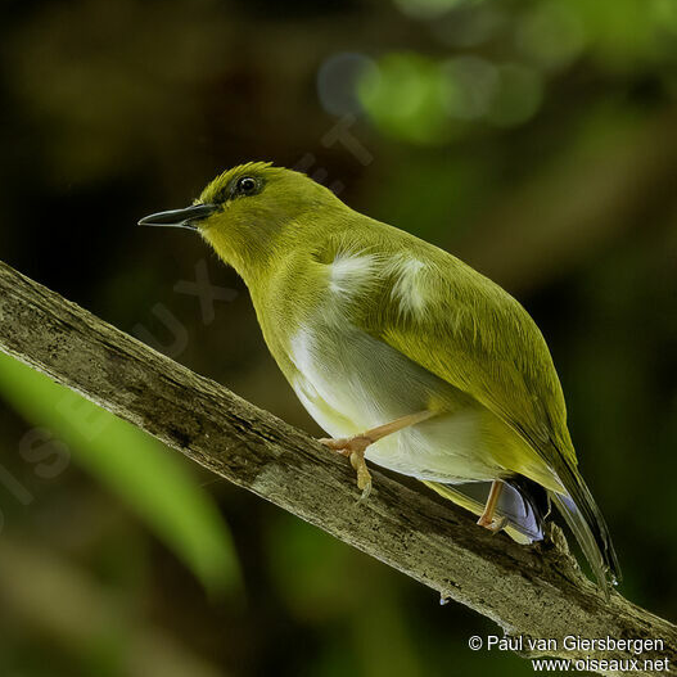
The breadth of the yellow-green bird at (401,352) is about 4.0 cm.
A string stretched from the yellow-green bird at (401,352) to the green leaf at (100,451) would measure 10.0 cm.
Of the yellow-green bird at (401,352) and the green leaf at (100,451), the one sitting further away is the green leaf.
